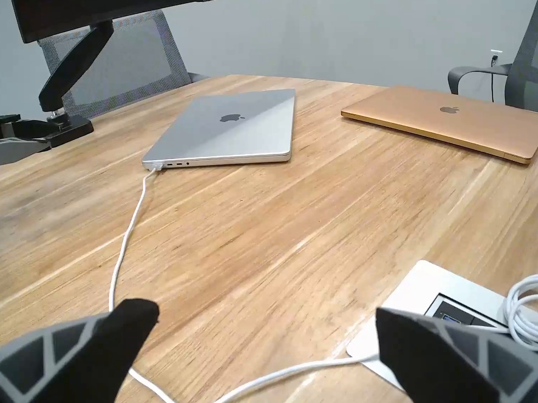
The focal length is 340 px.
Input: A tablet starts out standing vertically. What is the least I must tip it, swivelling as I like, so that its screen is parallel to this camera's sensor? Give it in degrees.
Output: 33
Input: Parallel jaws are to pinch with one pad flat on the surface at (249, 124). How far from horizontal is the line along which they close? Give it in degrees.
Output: 90
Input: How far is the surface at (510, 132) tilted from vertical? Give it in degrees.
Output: 89
